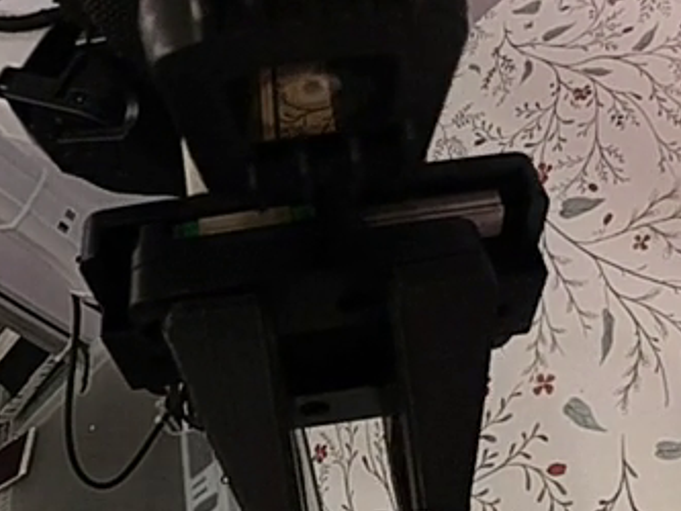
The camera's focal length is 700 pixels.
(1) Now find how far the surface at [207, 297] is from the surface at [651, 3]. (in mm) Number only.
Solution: 498
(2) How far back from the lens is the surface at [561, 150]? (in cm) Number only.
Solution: 48.4
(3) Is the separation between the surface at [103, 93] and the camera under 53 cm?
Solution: Yes.
